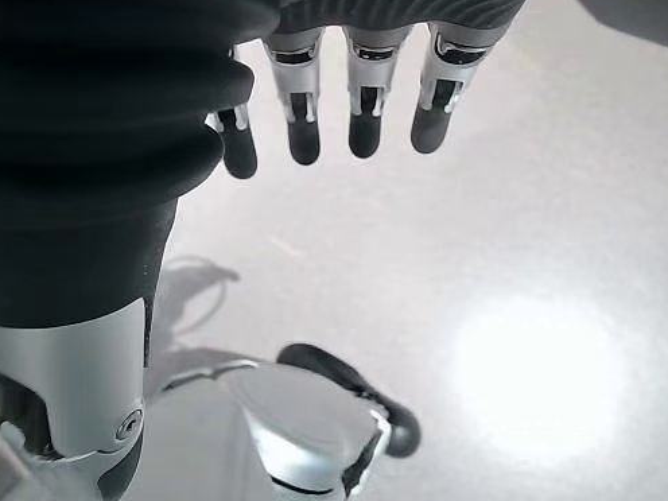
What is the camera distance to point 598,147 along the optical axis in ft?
1.95

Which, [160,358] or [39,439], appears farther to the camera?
[160,358]

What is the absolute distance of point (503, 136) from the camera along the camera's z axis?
0.62 meters

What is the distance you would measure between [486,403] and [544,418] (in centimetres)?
7.0

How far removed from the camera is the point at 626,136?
59.4cm

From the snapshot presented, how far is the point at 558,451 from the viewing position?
0.52 meters

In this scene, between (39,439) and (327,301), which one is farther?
(327,301)

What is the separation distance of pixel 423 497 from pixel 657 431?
0.972ft

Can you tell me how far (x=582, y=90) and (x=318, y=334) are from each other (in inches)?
21.33

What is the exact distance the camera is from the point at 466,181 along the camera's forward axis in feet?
1.99

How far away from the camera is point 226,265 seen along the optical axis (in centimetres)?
62.2

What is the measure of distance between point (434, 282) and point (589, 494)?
0.30 meters

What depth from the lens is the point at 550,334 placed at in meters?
0.55

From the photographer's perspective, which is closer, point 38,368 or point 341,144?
point 38,368

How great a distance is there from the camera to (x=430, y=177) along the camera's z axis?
24.23 inches

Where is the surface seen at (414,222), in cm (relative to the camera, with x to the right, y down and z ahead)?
(11.9, -4.0, 60.4)

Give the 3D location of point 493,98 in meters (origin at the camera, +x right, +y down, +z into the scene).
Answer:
(0.251, -0.236, 0.630)

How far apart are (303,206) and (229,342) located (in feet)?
0.74

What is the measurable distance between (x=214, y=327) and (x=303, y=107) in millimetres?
532

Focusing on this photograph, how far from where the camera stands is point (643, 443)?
512mm

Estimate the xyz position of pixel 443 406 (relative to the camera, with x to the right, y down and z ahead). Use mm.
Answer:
(143, 202, 548)
